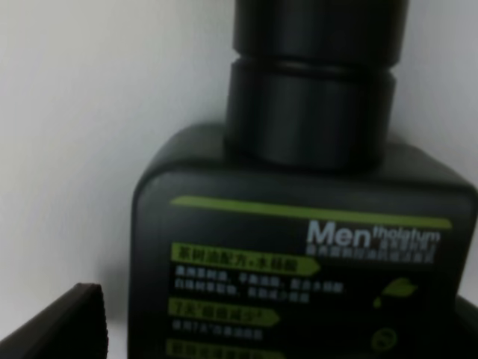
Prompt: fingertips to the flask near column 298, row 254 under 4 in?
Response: Yes

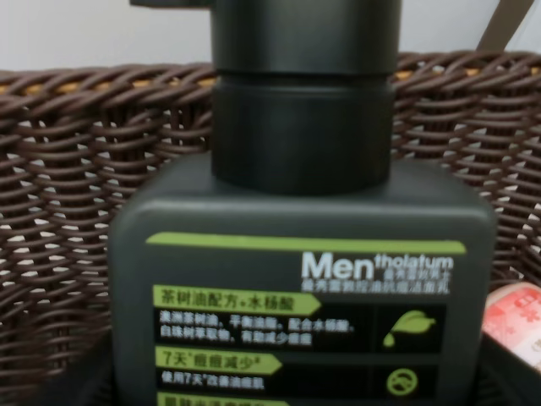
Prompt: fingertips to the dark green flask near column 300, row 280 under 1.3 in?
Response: No

